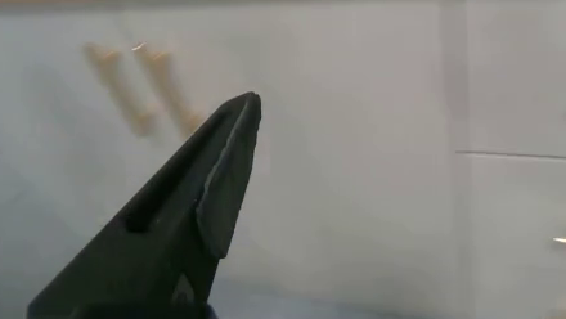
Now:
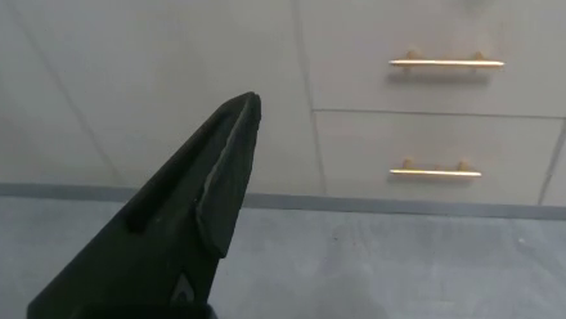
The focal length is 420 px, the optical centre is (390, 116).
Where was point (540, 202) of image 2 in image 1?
out of view
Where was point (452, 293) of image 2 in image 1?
out of view
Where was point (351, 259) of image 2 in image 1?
out of view
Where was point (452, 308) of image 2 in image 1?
out of view
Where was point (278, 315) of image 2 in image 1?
out of view
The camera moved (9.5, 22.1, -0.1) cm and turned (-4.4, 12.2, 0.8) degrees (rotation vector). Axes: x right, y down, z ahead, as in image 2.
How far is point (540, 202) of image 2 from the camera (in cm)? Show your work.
In image 1: out of view, so can't triangulate
Depth by eye ≈ 85.6 cm
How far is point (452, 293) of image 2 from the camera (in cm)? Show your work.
In image 1: out of view, so can't triangulate
Depth by eye ≈ 71.6 cm
